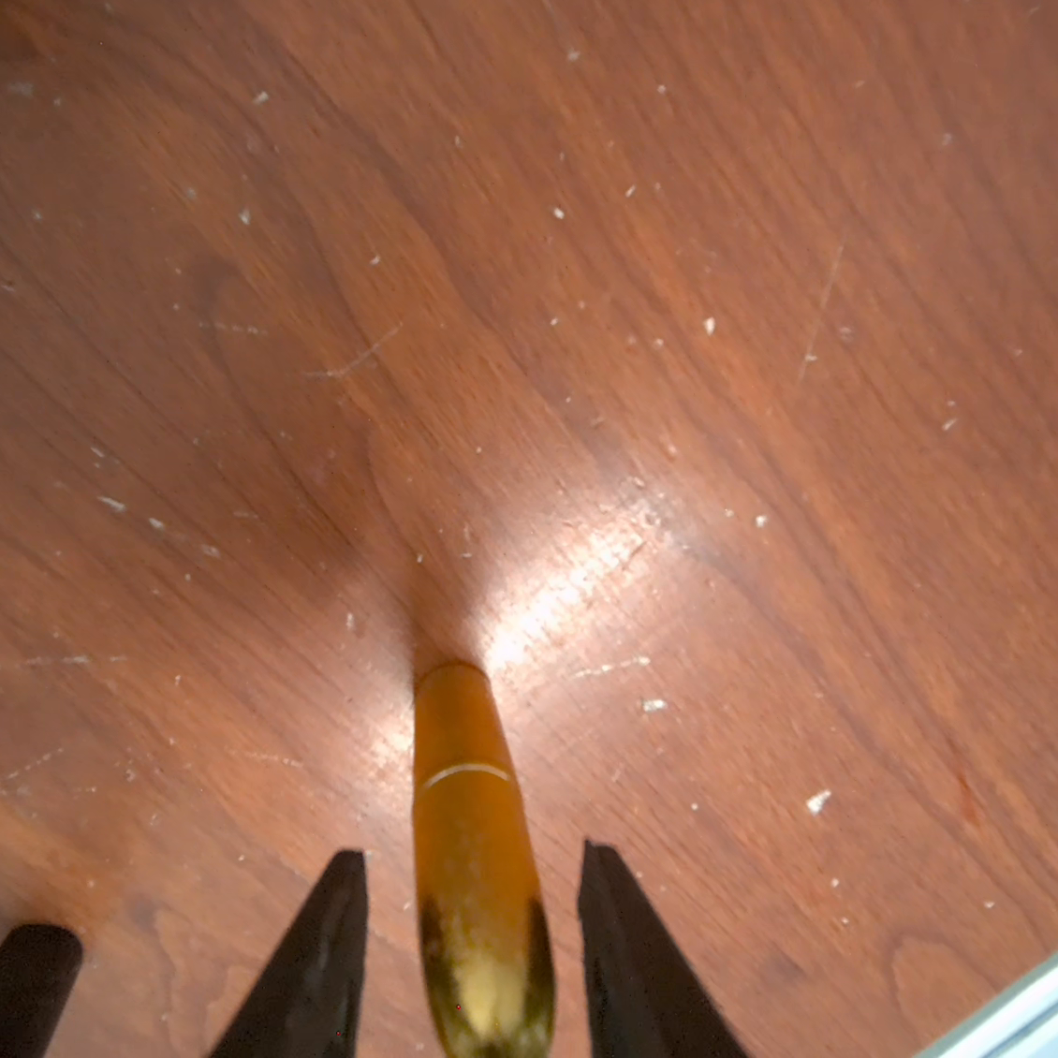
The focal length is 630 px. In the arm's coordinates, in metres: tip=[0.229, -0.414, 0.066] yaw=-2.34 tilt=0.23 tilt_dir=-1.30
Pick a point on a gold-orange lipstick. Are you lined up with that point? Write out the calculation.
Gold-orange lipstick: pixel (467, 809)
Where the gripper would land: (481, 869)
Error right in the picture ≈ -0.001 m
Error up in the picture ≈ 0.006 m
Picture right, in the arm's axes = (cos(yaw), sin(yaw)) = (cos(-2.34), sin(-2.34)) = (-0.696, -0.718)
Picture up, in the arm's axes = (-sin(yaw), cos(yaw)) = (0.718, -0.696)
Move = error right × picture right + error up × picture up = -0.001 × (-0.696, -0.718) + 0.006 × (0.718, -0.696) = (0.005, -0.003) m
Target = tip + move = (0.229, -0.414) + (0.005, -0.003) = (0.234, -0.417) m
Length of the move = √(0.005² + (-0.003)²) = 0.006 m
Lined up (within 0.02 m)? 0.006 < 0.02, so yes
